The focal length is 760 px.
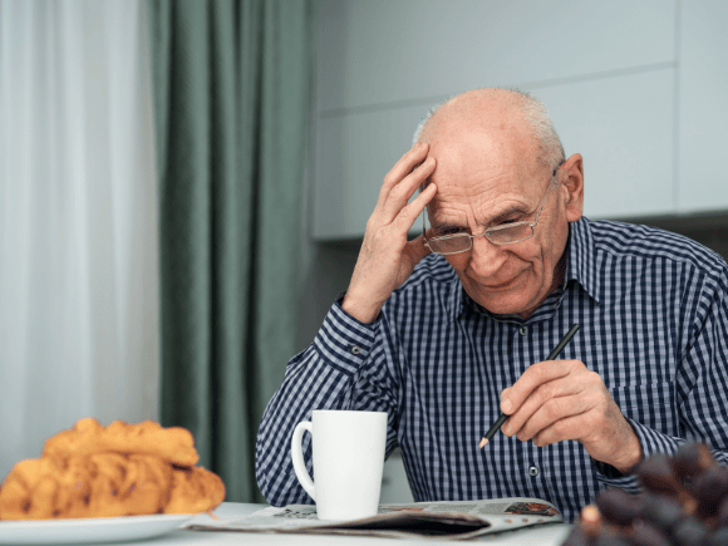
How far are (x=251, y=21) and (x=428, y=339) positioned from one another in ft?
4.78

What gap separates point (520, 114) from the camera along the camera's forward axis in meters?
1.18

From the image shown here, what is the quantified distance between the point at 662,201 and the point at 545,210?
1189 mm

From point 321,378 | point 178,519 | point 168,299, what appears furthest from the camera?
point 168,299

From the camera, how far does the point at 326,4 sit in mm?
2790

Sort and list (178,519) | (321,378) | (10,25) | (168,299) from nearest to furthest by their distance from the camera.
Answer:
1. (178,519)
2. (321,378)
3. (10,25)
4. (168,299)

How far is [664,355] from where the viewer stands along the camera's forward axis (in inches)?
47.7

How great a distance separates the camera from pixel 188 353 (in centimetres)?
200

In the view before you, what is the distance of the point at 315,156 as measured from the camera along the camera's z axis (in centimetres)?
277

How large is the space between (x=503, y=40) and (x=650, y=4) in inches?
17.9

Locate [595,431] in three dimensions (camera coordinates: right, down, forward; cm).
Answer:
(27, 18, 87)

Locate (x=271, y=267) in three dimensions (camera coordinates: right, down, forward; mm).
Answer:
(-287, -16, 2355)

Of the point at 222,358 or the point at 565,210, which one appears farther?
the point at 222,358

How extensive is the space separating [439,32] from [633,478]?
6.38 feet

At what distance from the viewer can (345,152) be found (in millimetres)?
2705

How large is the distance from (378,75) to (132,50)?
99cm

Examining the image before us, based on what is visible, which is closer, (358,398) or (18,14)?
(358,398)

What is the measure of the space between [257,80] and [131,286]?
89 cm

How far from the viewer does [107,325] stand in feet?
5.91

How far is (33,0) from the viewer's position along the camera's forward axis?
1.66 metres

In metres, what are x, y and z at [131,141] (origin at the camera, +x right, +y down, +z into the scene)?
(-0.58, -0.33, 1.89)

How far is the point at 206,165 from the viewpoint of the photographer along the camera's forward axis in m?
2.04
